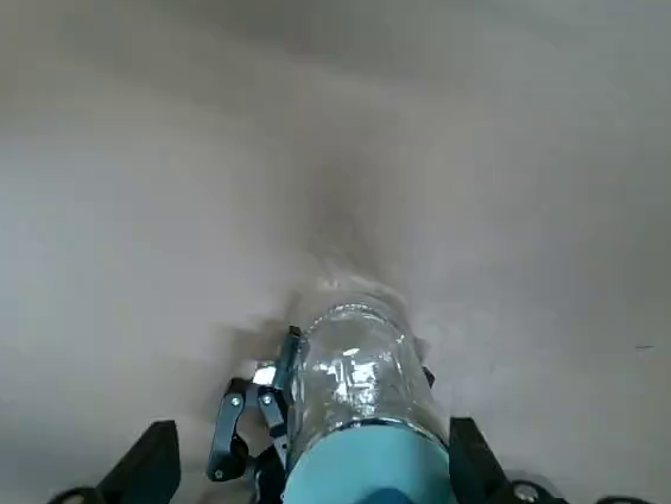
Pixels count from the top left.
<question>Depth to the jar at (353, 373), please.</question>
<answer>about 197 millimeters</answer>
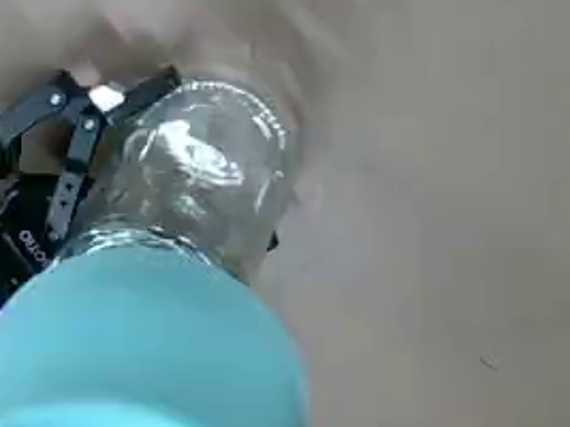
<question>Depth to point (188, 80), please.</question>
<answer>about 395 millimeters</answer>
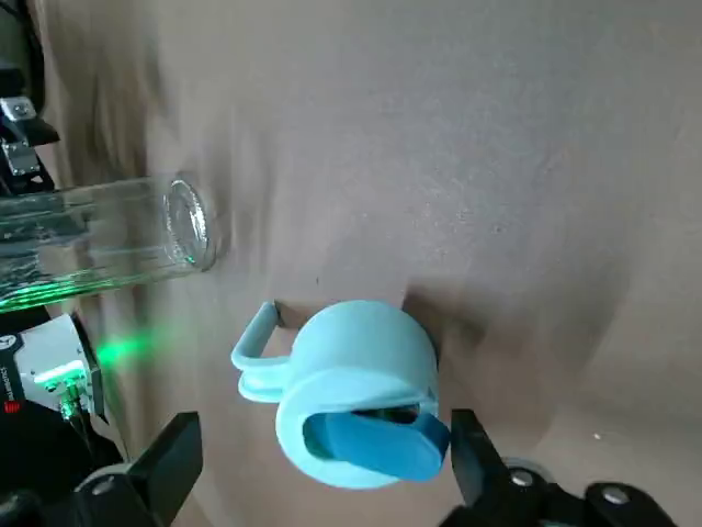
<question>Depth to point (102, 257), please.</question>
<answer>about 292 millimeters</answer>
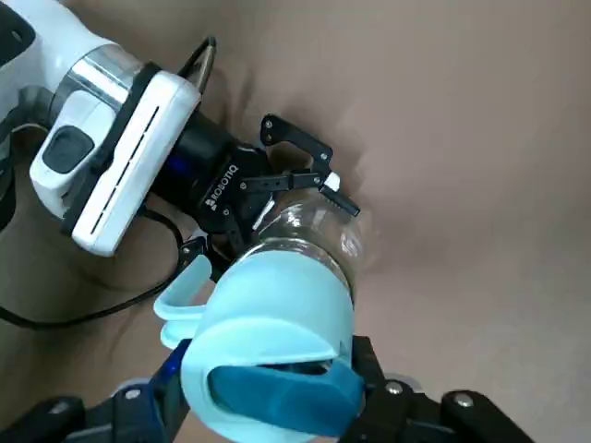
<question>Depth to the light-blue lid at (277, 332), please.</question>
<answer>about 113 millimeters</answer>
